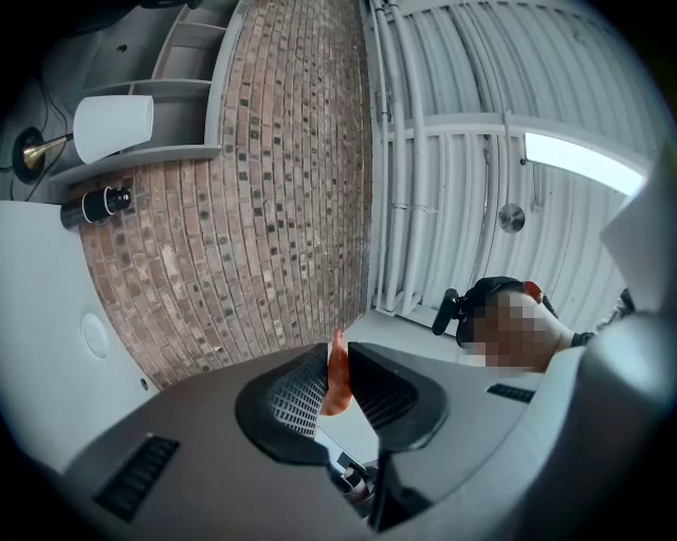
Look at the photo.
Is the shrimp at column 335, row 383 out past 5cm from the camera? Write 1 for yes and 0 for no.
1
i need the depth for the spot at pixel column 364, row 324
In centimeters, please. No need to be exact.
It's about 161cm away.
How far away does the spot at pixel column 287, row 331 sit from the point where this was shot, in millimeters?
Roughly 954mm.
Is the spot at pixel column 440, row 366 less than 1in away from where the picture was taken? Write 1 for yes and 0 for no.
0
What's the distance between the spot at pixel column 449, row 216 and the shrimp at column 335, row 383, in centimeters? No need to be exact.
I'd say 165cm.
